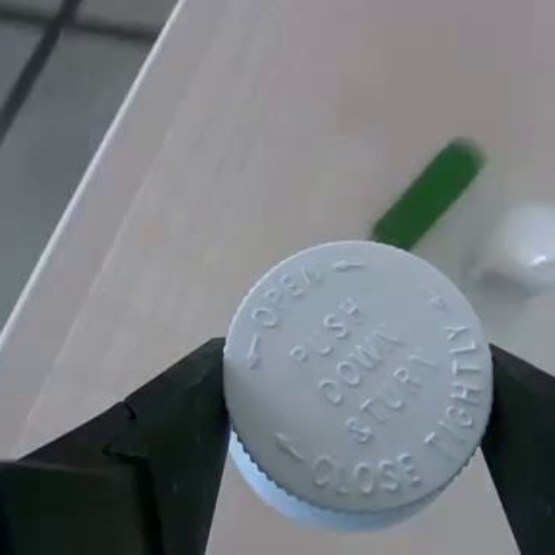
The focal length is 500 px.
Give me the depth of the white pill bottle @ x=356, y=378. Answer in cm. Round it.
9 cm.
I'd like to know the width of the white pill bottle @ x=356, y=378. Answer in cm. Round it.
5 cm.
